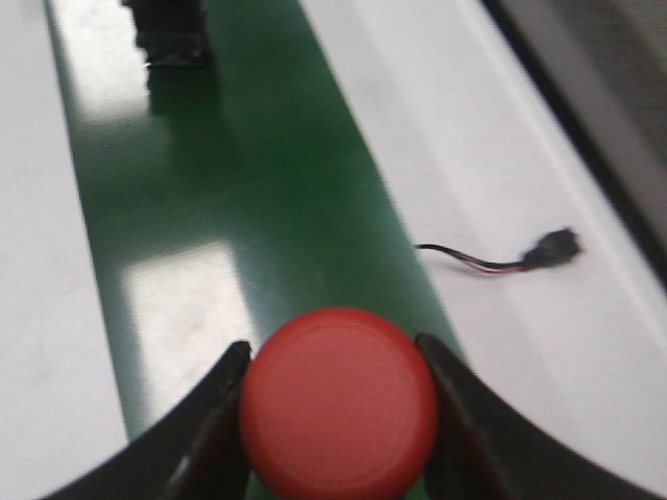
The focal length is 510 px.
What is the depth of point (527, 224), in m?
0.348
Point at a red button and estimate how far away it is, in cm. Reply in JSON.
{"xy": [339, 403], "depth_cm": 8.8}
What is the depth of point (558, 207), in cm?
35.8
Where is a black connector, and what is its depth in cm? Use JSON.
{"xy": [557, 249], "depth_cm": 32.9}
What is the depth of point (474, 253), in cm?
33.3
